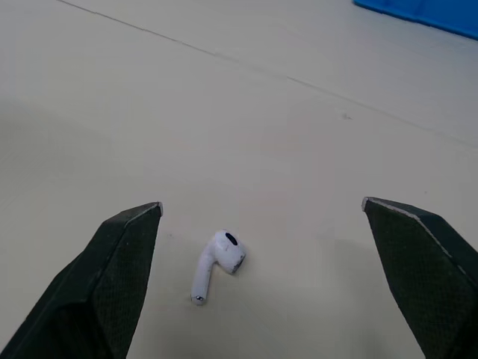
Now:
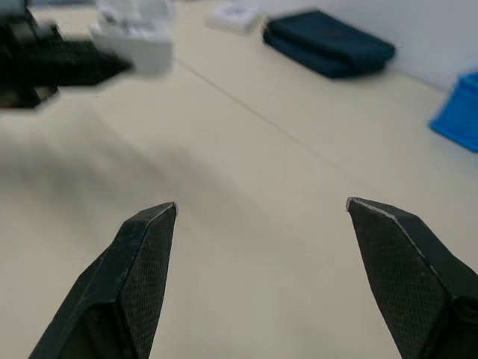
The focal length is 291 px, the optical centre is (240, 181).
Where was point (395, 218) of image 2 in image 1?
on the gripper
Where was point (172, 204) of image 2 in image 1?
on the gripper
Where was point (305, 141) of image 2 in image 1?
[214, 58]
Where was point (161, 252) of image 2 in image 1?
on the gripper
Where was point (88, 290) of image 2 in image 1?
on the gripper
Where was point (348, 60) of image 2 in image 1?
out of view
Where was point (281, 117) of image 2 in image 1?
[169, 34]
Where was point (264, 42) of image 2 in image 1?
out of view
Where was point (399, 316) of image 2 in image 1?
on the gripper
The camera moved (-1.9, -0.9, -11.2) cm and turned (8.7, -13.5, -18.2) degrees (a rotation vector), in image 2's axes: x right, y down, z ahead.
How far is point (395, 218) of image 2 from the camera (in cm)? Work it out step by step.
Match in image 1: it moves with the camera, so can't triangulate
Estimated depth ≈ 7.5 cm
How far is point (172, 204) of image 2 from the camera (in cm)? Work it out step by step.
Match in image 1: it moves with the camera, so can't triangulate
Estimated depth ≈ 10.2 cm
